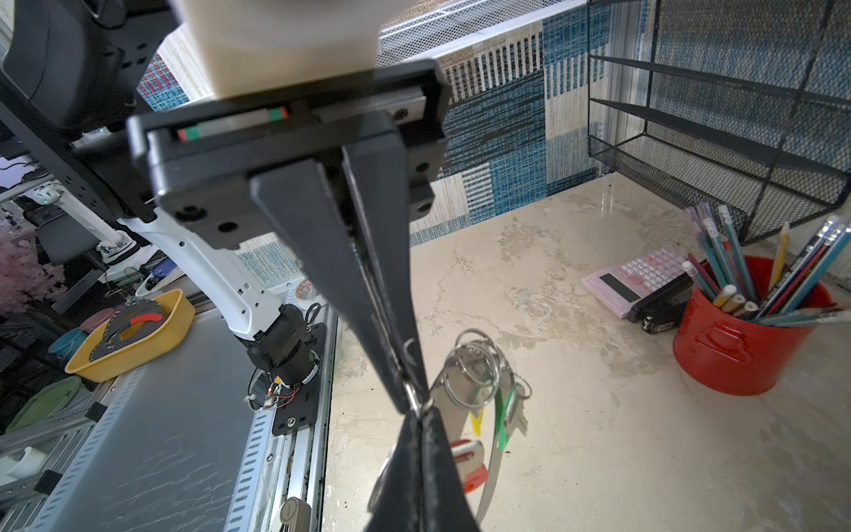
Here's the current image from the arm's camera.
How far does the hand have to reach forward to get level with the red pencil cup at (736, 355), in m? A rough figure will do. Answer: 0.16 m
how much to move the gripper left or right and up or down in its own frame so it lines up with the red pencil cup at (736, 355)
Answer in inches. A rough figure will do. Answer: 13 in right; 5 in down
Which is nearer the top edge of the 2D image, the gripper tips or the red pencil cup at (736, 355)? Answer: the red pencil cup at (736, 355)
